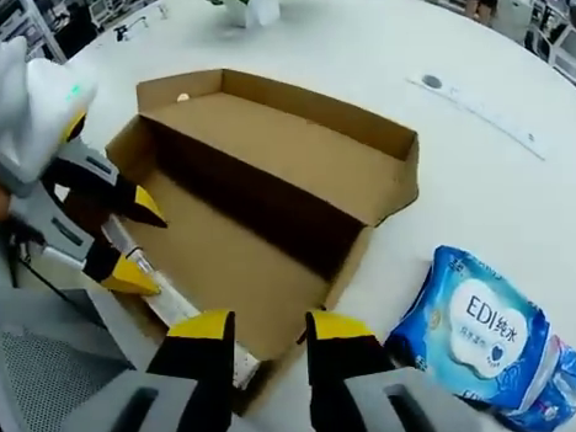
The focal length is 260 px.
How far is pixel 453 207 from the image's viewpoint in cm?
25.9

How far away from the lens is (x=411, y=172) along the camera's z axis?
0.642 ft

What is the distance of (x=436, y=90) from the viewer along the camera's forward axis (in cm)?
35.2

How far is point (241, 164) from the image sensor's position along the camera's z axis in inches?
8.35

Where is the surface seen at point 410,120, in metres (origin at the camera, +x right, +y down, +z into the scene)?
(0.179, -0.134, 0.325)

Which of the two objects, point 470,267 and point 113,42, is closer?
point 470,267

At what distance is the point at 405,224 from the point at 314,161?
0.122 meters

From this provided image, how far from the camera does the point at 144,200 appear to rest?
206 mm

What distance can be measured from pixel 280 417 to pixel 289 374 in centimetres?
4.7

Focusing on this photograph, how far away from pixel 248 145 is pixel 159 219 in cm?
10.9

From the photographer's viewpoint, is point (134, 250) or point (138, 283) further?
point (134, 250)

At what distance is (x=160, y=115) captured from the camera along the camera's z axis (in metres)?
0.265

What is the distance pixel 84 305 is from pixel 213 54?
550mm

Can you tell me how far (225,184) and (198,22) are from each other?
2.341 ft

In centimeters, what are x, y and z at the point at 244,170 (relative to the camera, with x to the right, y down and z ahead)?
(-3.7, -3.9, 21.8)

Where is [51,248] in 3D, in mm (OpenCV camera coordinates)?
(-143, 23, 108)

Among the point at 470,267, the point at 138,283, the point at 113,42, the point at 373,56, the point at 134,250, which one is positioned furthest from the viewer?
the point at 113,42

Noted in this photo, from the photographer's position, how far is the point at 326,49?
434 mm

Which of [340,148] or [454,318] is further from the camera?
[340,148]

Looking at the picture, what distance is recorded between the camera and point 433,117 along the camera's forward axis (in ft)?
1.061

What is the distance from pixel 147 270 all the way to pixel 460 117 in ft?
1.564

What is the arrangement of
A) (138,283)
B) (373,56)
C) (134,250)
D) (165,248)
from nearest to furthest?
(138,283) < (134,250) < (165,248) < (373,56)

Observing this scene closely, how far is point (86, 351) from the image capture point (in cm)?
20.7
